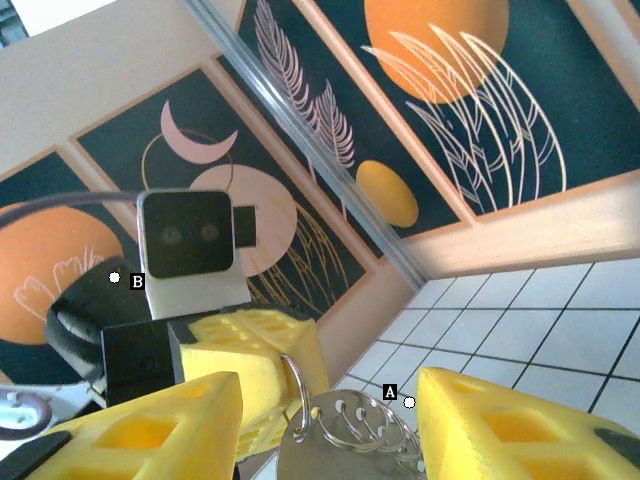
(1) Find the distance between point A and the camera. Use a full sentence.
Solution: From where the picture was taken, point A is about 60.5 centimeters away.
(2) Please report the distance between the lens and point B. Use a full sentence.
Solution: Point B is at a depth of 24.6 centimeters.
